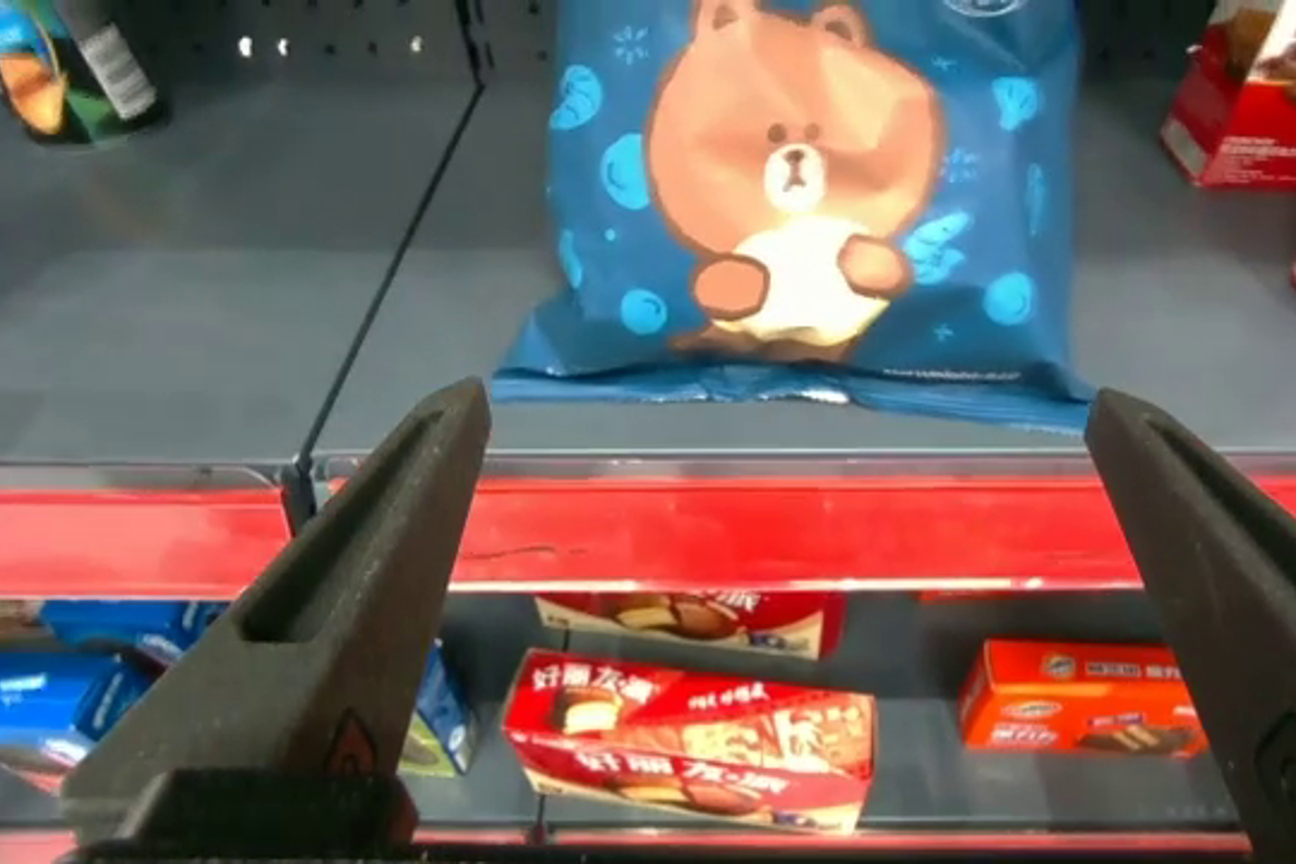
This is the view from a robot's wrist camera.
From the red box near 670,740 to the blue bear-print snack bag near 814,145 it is 14.7 in.
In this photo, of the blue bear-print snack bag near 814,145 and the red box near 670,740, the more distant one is the red box.
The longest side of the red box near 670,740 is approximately 8.7 in.
